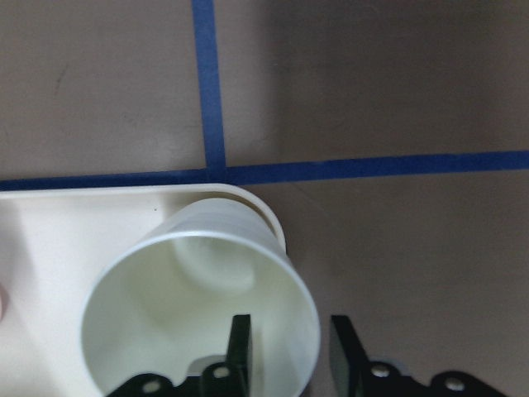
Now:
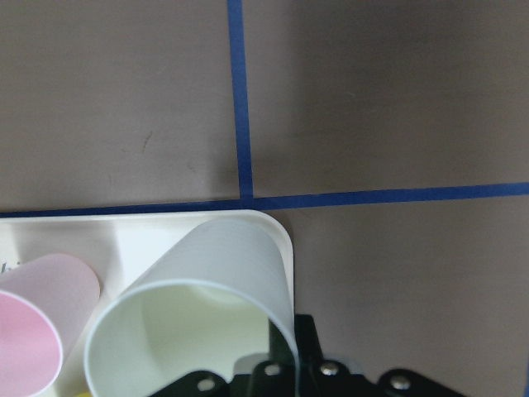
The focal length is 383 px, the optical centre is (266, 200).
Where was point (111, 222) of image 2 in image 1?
[13, 202]
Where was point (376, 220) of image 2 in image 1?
[403, 199]
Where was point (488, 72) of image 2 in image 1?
out of view
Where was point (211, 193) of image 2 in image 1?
[162, 160]
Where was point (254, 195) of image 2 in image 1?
[228, 163]
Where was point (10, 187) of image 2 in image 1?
out of view
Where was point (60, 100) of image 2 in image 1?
out of view
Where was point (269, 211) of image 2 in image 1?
[248, 186]
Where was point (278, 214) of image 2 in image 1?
[261, 190]
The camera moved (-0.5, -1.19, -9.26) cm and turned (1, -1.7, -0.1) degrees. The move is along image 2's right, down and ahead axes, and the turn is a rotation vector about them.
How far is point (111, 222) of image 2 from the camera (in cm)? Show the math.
In image 1: (13, 202)
Lens distortion: small
With the camera's turn undone = (13, 202) rotated by (-1, 1.7, 0.1) degrees = (29, 208)
Shift in x = 29 - 111 = -82 px
Pixels from centre = 29 - 266 = -237 px
Depth = (focal length * move right - pixels from centre * move ahead) / shift = (383 * (-0.5) - (-237) * (-9.26)) / (-82) = (-191.5 - 2194.62) / (-82) = -2386.12 / (-82) = 29.1 cm
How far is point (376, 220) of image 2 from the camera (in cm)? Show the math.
In image 1: (403, 199)
Lens distortion: small
With the camera's turn undone = (403, 199) rotated by (-1, 1.7, 0.1) degrees = (416, 206)
Shift in x = 416 - 376 = 40 px
Pixels from centre = 416 - 266 = 150 px
Depth = (focal length * move right - pixels from centre * move ahead) / shift = (383 * (-0.5) - 150 * (-9.26)) / 40 = (-191.5 - (-1389)) / 40 = 1197.5 / 40 = 29.9 cm
